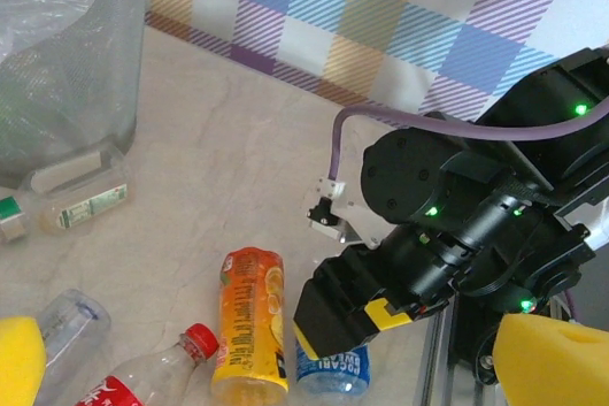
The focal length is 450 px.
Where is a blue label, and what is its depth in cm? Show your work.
Location: (352, 362)
Opposite edges: (297, 361), (369, 365)
Size in the image = √((369 − 297)² + (365 − 361)²) = 72 px
Actual size ≈ 6.0 cm
Distance from the camera = focal length × actual size / size in the image = 450 × 6.0 / 72 = 37.5 cm
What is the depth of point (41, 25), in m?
0.344
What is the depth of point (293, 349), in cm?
42.9
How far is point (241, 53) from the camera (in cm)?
83.2
